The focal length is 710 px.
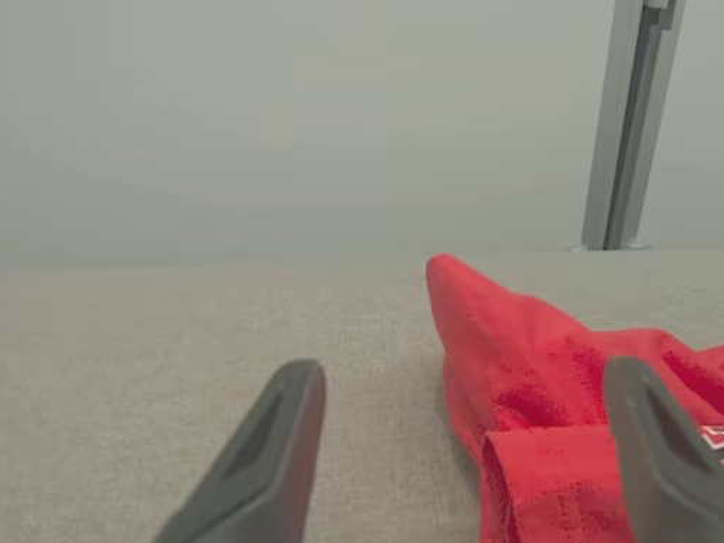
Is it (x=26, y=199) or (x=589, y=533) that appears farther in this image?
(x=26, y=199)

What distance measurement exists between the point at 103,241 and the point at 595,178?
50.6 centimetres

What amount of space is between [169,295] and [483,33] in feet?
1.368

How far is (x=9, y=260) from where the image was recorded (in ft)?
2.413

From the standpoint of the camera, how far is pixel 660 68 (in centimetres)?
69.5

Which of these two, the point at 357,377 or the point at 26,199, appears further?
the point at 26,199

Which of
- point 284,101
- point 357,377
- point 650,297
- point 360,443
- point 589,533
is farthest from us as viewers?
point 284,101

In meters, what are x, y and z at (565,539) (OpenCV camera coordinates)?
(0.052, 0.069, 0.174)

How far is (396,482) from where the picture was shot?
0.257 m

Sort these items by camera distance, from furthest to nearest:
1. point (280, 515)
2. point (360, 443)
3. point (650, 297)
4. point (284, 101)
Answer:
point (284, 101)
point (650, 297)
point (360, 443)
point (280, 515)

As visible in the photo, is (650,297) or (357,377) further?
(650,297)

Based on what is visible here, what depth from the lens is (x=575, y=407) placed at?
213 millimetres

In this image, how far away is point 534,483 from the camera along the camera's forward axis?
18.0 cm

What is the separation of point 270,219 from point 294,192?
0.038m

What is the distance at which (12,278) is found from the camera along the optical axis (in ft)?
1.425

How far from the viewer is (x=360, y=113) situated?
694 mm

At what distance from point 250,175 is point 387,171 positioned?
13.4 cm

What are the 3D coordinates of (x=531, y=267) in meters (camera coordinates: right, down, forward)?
(0.105, -0.002, 0.429)

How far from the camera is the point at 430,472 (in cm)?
26.0

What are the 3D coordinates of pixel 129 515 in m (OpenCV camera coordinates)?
(-0.077, 0.083, 0.252)

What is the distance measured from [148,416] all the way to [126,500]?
0.153 feet

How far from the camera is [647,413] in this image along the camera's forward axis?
0.086 meters

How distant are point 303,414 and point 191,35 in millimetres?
621
